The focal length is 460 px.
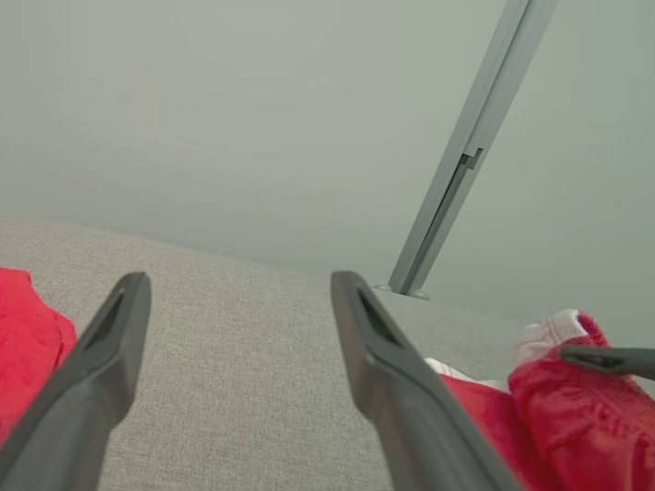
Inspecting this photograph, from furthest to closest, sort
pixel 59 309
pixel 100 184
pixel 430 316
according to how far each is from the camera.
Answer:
1. pixel 100 184
2. pixel 430 316
3. pixel 59 309

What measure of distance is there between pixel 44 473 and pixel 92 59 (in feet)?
2.128

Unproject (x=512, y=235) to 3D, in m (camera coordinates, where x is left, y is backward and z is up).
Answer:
(-0.297, -0.803, 0.016)

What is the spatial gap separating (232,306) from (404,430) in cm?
31.1

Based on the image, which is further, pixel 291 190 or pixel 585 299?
pixel 585 299

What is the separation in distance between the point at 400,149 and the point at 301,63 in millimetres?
196

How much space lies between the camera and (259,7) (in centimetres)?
58.4

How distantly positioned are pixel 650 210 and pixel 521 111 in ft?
0.928

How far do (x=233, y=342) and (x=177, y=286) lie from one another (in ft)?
0.260

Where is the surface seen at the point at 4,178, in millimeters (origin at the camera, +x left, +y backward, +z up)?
(482, -616, 99)

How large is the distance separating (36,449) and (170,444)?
7.66 inches

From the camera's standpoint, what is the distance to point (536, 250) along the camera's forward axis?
0.819 meters

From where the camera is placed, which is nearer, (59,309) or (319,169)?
(59,309)

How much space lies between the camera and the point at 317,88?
0.644 metres

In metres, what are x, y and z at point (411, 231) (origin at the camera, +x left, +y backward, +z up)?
(-0.133, -0.770, 0.023)

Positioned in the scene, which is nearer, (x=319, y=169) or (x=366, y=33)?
(x=366, y=33)

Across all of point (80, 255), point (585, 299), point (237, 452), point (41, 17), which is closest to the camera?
point (237, 452)

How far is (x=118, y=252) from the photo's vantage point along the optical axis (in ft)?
1.288

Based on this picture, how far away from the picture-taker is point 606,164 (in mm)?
764

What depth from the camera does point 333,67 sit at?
2.081ft

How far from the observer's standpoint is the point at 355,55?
0.633 meters

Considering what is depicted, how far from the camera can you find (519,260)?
825 millimetres

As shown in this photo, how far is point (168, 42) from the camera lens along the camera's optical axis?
57.9 centimetres
